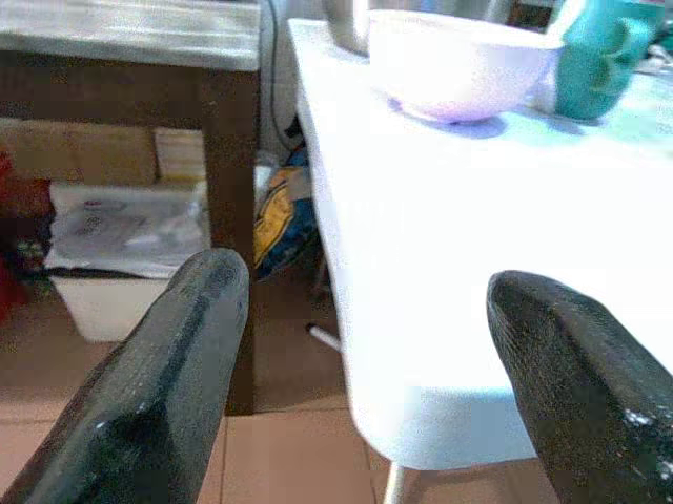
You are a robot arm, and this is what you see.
Prompt: Pick the farther one: point (319, 129) or point (594, 305).
Response: Point (319, 129) lies farther out.

Prompt: Pick the farther one: point (545, 455) or point (145, 110).
Response: Point (145, 110) lies farther out.

Prompt: Pick the farther one: point (184, 308) or point (157, 43).
Response: Point (157, 43) lies farther out.

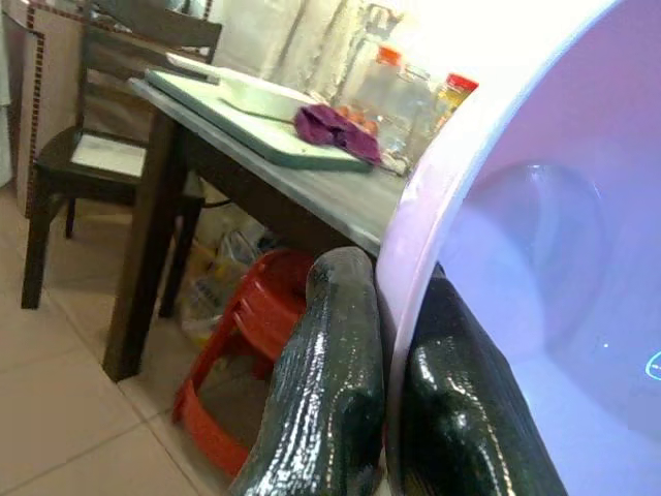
Prompt: Pick the farther one: point (383, 412) or point (641, 111).
Response: Point (641, 111) lies farther out.

Prompt: Pick the farther one: point (281, 115) or point (123, 393).
Response: Point (123, 393) lies farther out.

Prompt: Pick the farther one: point (434, 423) or point (178, 475).
Response: Point (178, 475) lies farther out.

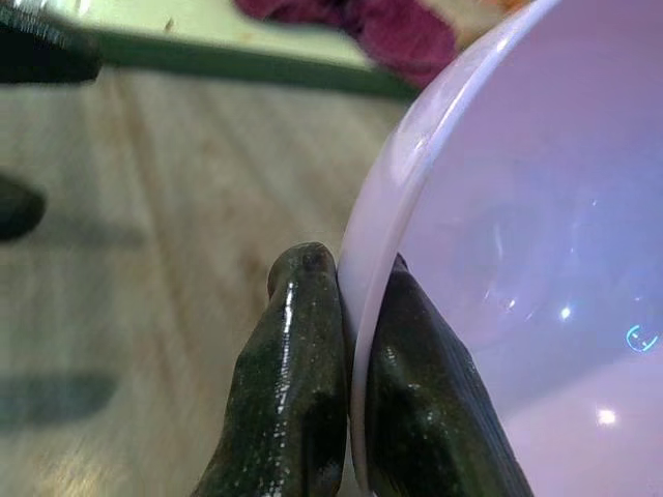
Prompt: Pick the farther one: point (560, 174) or point (371, 300).
Response: Point (560, 174) lies farther out.

Prompt: Pick the farther one: point (638, 406) or point (279, 343).
Response: Point (638, 406) lies farther out.

Prompt: Pick the farther one: point (381, 319) or point (502, 197).
Response: Point (502, 197) lies farther out.

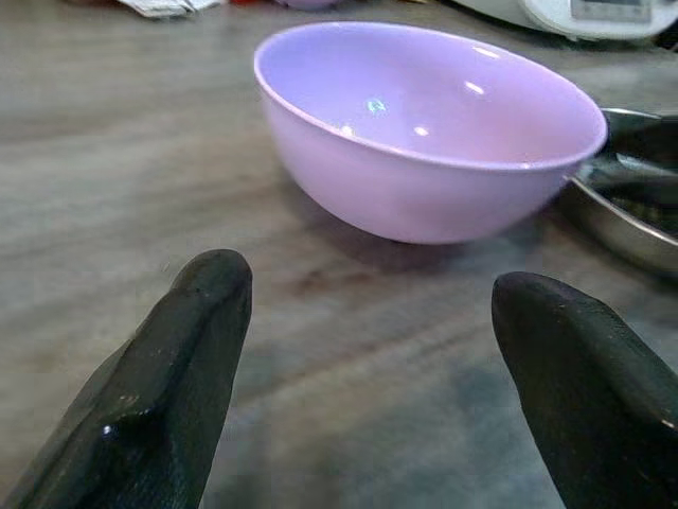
Prompt: Pick the farther one: point (590, 365) or point (410, 488).
Response: Point (410, 488) lies farther out.

Prompt: Pick the farther one: point (313, 436) or point (143, 55).
Response: Point (143, 55) lies farther out.

